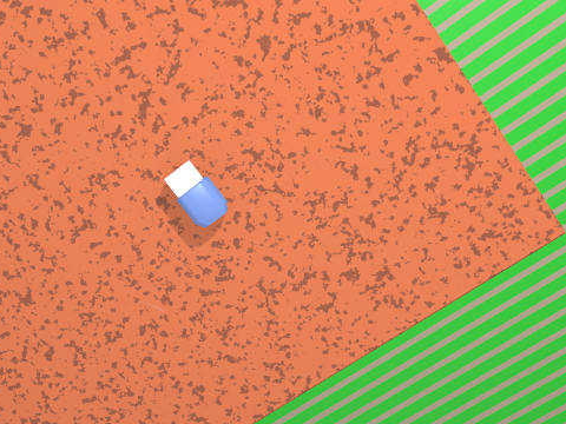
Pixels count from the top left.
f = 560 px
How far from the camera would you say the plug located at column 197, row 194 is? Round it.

Approx. 39 cm.

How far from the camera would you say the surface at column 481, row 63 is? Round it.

Approx. 128 cm.

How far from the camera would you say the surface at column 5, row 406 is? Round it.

Approx. 45 cm.

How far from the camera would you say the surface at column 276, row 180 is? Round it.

Approx. 41 cm.

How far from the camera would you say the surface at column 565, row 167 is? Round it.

Approx. 134 cm.

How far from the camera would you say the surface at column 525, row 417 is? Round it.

Approx. 149 cm.

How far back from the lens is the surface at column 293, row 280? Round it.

Approx. 43 cm.

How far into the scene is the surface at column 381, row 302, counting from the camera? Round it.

Approx. 43 cm.

